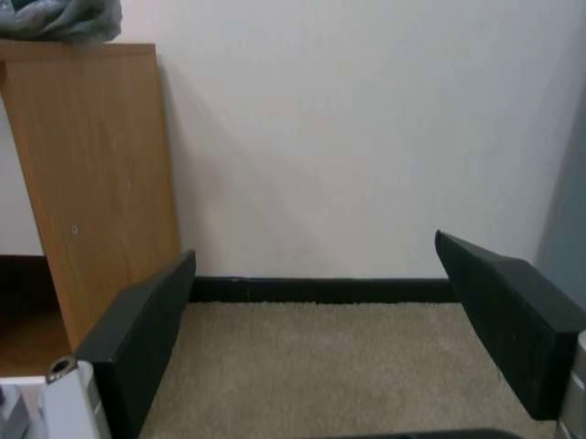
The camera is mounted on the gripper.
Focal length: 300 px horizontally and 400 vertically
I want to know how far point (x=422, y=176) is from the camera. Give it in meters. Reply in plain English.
Measured from the camera, point (x=422, y=176) is 0.695 m away.

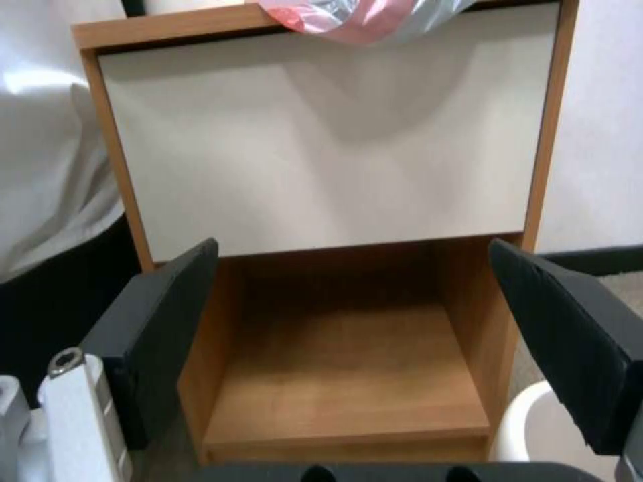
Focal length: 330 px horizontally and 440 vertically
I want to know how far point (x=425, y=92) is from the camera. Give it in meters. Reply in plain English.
Measured from the camera, point (x=425, y=92) is 0.259 m away.

